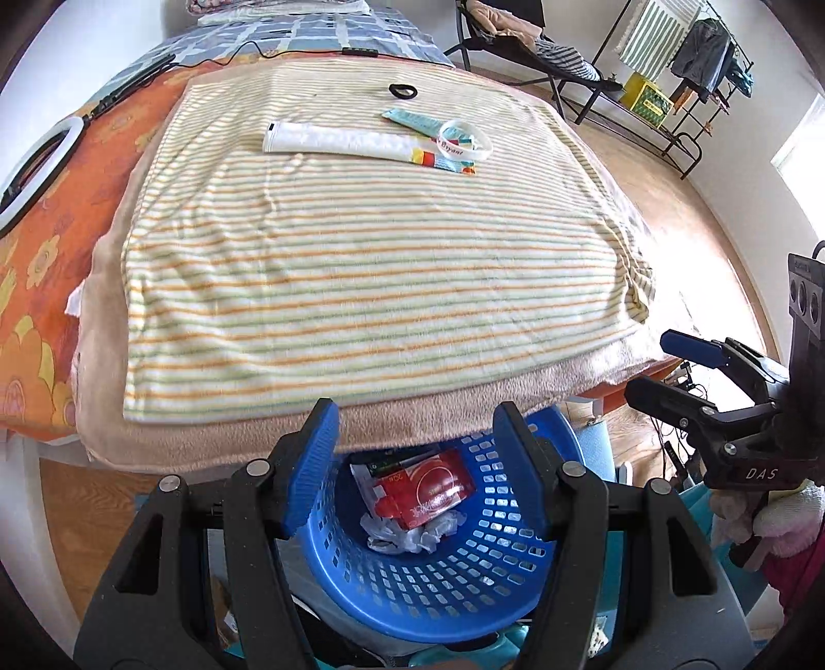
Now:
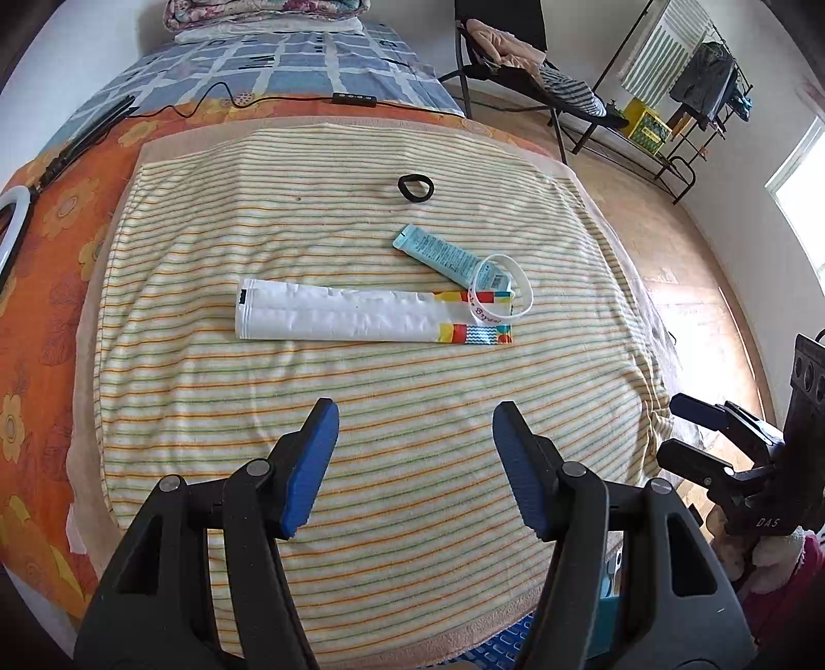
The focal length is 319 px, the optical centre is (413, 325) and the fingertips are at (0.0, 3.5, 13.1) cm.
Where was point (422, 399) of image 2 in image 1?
[396, 188]
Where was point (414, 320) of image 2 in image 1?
[392, 144]
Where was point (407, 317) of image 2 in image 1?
[387, 142]
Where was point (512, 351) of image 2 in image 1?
[475, 179]
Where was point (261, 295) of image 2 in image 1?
[284, 126]
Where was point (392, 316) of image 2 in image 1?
[376, 141]
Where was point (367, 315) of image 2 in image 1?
[358, 138]
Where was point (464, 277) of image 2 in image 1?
[435, 132]
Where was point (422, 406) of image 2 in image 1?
[394, 191]
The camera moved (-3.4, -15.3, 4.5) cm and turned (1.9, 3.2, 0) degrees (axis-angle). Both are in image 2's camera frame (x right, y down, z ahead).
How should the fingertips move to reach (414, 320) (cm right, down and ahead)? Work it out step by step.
Match in image 1: (392, 144)
Lens distortion: too large to triangulate
Depth by eye ≈ 21.5 cm
Right of the camera = (x - centre x) · depth / focal length = (414 - 413) · 21.5 / 319 = 0.1 cm
Down from the camera = (y - centre y) · depth / focal length = (320 - 325) · 21.5 / 319 = -0.3 cm
From the fingertips = (right, down, depth) - fingertips = (0.1, -0.3, 21.5) - (0.0, 3.5, 13.1) = (0.1, -3.8, 8.4) cm
Is that point where the fingertips would close? no
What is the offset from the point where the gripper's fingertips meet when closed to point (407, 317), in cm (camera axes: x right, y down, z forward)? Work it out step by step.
Match in image 1: (387, 142)
Lens distortion: too large to triangulate
Depth by eye ≈ 21.4 cm
Right of the camera = (x - centre x) · depth / focal length = (407 - 413) · 21.4 / 319 = -0.4 cm
Down from the camera = (y - centre y) · depth / focal length = (317 - 325) · 21.4 / 319 = -0.5 cm
From the fingertips = (right, down, depth) - fingertips = (-0.4, -0.5, 21.4) - (0.0, 3.5, 13.1) = (-0.4, -4.0, 8.3) cm
Is that point where the fingertips would close? no
